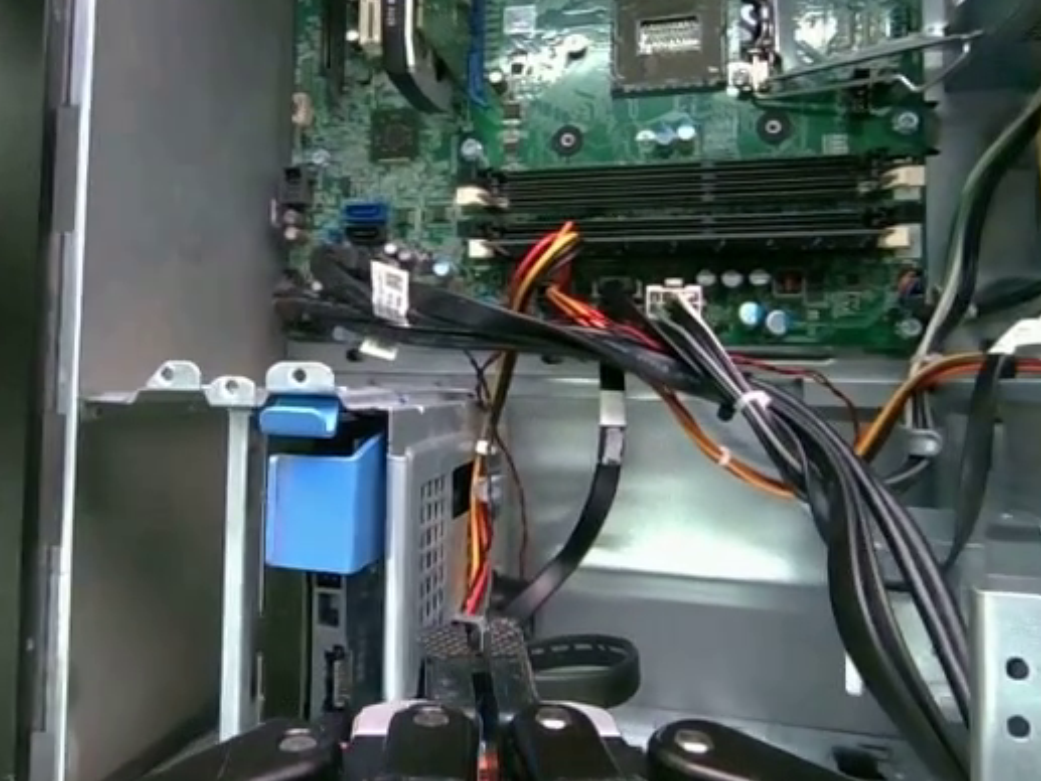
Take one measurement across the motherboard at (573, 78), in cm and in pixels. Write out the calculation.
Real size ≈ 24.6 cm
Edges: (297, 59), (929, 103)
Size in the image = √((929 - 297)² + (103 - 59)²) = 634 px
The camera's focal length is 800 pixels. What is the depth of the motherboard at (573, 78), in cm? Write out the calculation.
Depth = focal length · real size / size in the image = 800 · 24.6 / 634 = 31.0 cm
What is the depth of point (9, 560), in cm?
18.8
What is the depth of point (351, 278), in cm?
26.8
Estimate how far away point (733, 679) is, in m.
0.301
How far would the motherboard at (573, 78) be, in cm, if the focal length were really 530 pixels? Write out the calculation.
Depth = focal length · real size / size in the image = 530 · 24.6 / 634 = 20.6 cm
